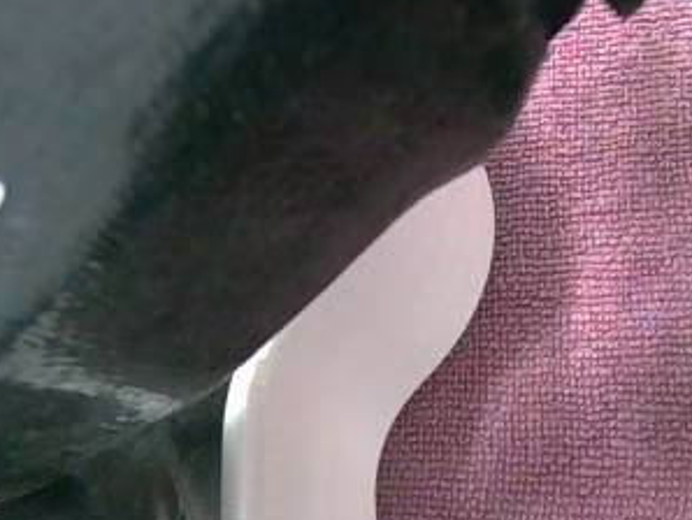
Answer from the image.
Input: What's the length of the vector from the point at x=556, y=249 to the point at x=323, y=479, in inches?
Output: 2.0 inches
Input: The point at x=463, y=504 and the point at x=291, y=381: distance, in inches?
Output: 1.5 inches
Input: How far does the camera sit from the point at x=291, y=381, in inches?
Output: 3.7 inches
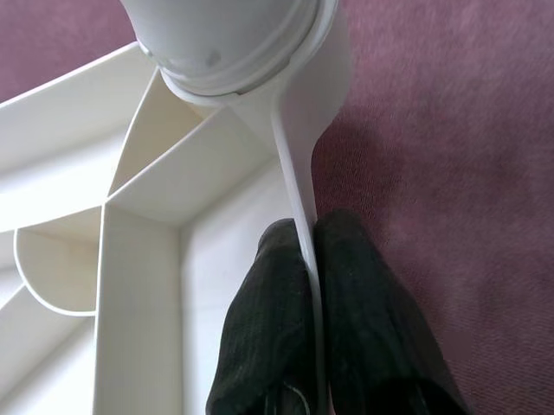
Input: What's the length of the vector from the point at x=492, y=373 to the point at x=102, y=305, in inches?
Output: 5.8 inches
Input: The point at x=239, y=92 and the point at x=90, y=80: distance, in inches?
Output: 5.2 inches
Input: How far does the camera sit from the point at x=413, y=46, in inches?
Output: 7.4 inches
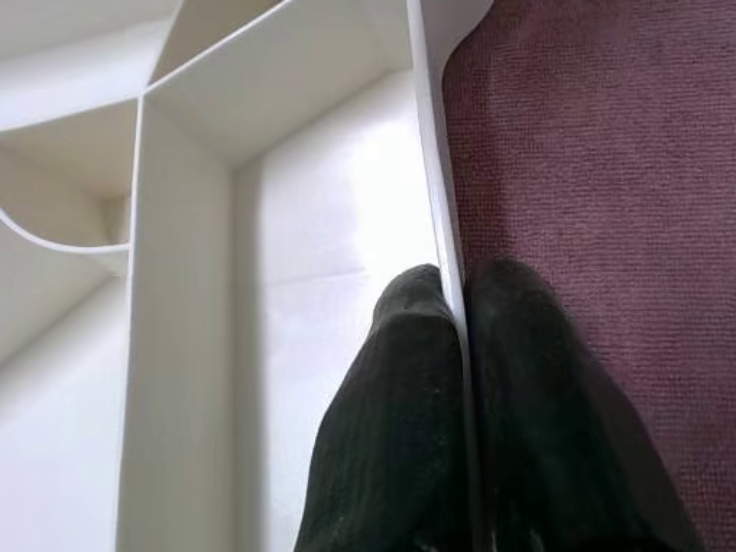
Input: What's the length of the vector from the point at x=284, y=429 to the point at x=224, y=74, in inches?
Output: 3.2 inches
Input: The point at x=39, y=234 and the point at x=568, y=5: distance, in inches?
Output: 5.5 inches
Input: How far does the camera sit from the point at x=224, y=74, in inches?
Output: 5.3 inches
